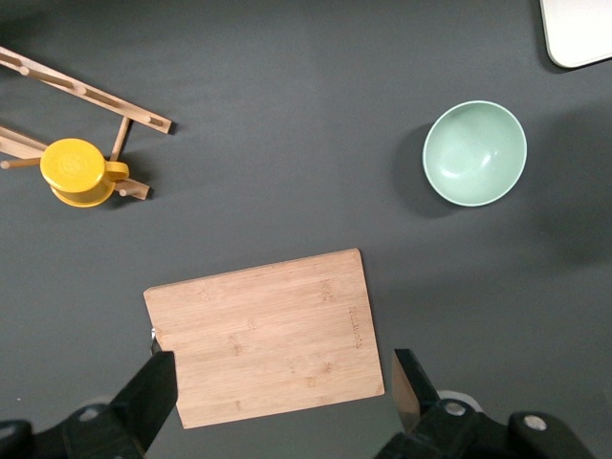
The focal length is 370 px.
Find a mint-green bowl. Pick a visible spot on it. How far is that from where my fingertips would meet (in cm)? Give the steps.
Where the fingertips would meet: pixel (285, 373), depth ≈ 16.4 cm
Mint-green bowl: pixel (474, 150), depth ≈ 52.0 cm
Ahead = object depth - fingertip depth = 52.0 - 16.4 = 35.6 cm
Right of the fingertips ≈ 24.4 cm
Down from the fingertips ≈ -17.9 cm
Straight-line distance = √(ahead² + right² + down²) = √(35.6² + 24.4² + (-17.9)²) = 46.7 cm
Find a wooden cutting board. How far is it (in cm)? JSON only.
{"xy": [273, 338], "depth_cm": 56.7}
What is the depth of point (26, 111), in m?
0.523
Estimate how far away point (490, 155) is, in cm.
51.5
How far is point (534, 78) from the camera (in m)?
0.513
